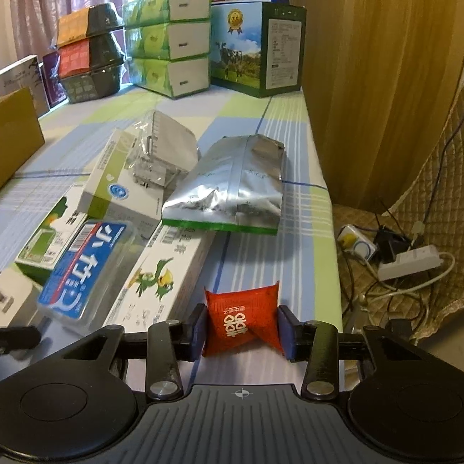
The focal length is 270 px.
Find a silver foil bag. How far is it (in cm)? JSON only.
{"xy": [232, 189], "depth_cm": 18.6}
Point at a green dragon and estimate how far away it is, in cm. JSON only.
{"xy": [160, 282], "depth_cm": 16.4}
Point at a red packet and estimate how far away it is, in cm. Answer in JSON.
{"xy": [241, 319], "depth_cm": 13.7}
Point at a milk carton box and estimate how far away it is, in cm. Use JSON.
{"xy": [257, 46], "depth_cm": 38.7}
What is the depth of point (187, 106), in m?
0.440
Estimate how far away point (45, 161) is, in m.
0.340
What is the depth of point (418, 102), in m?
0.540
